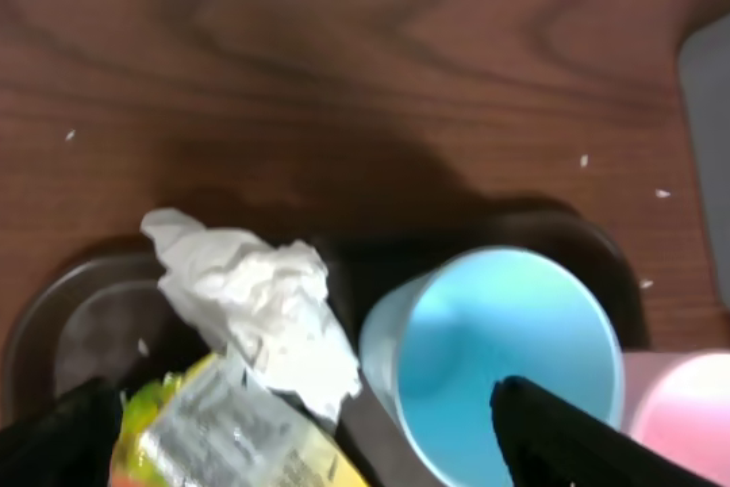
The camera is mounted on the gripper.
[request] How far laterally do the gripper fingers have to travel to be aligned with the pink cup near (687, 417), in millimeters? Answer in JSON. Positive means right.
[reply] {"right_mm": 132}
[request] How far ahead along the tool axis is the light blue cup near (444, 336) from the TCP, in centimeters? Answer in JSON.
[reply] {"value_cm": 10.0}
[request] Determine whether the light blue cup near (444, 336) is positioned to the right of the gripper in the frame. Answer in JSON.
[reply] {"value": true}
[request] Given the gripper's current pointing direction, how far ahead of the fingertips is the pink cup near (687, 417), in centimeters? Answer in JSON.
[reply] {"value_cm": 3.9}
